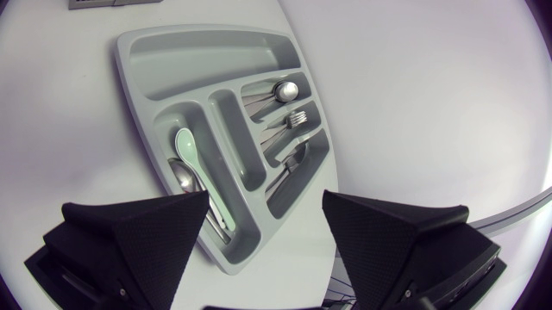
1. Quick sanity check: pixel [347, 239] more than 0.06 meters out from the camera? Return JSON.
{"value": true}
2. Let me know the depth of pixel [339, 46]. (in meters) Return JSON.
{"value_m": 0.540}
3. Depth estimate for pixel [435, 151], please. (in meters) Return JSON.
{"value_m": 0.497}
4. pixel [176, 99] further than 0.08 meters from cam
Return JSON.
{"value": true}
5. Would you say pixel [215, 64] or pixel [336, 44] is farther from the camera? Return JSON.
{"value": "pixel [336, 44]"}
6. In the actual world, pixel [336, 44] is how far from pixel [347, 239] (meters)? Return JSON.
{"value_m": 0.616}
